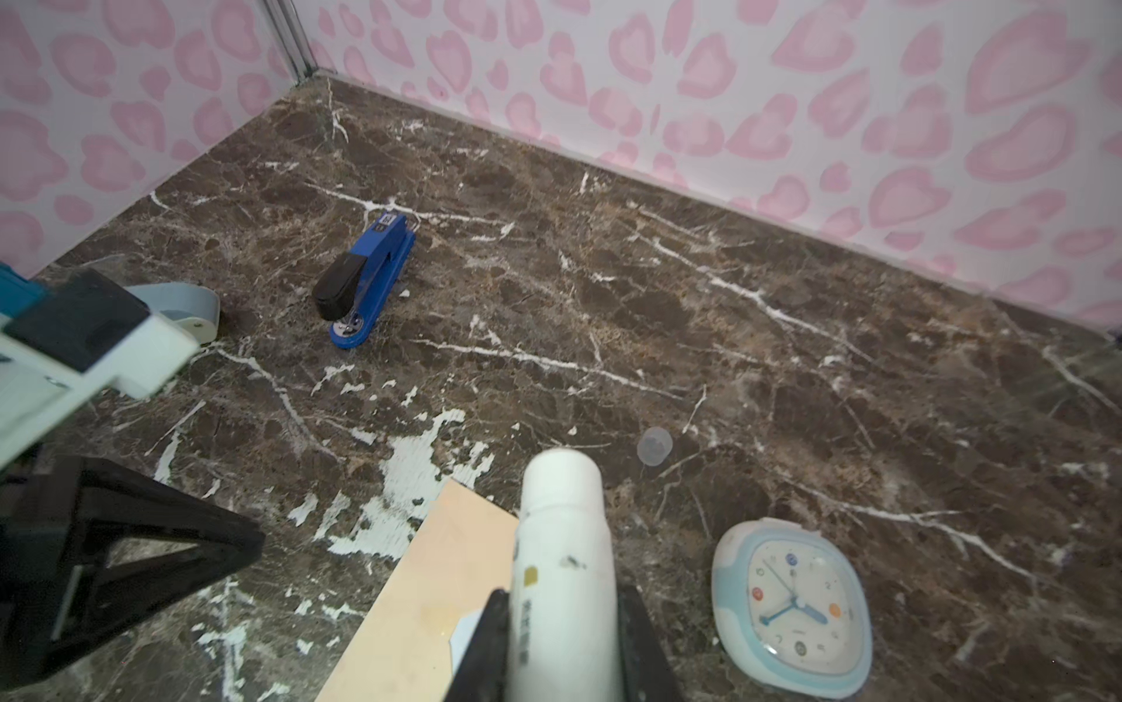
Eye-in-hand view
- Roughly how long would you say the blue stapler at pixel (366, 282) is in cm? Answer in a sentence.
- A ruler laid along the blue stapler at pixel (366, 282) would read about 14.1 cm.
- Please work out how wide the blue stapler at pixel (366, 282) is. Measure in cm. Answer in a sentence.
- Measured across, the blue stapler at pixel (366, 282) comes to 6.1 cm.
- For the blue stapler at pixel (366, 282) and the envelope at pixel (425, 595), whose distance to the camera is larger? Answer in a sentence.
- Comparing how far the blue stapler at pixel (366, 282) and the envelope at pixel (425, 595) are from the camera, the farther is the blue stapler.
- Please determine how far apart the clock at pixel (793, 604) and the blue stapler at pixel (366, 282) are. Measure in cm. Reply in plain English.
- Straight-line distance, the clock at pixel (793, 604) to the blue stapler at pixel (366, 282): 43.8 cm.
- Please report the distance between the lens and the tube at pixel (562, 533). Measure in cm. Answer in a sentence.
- In this image, the depth of the tube at pixel (562, 533) is roughly 9.0 cm.
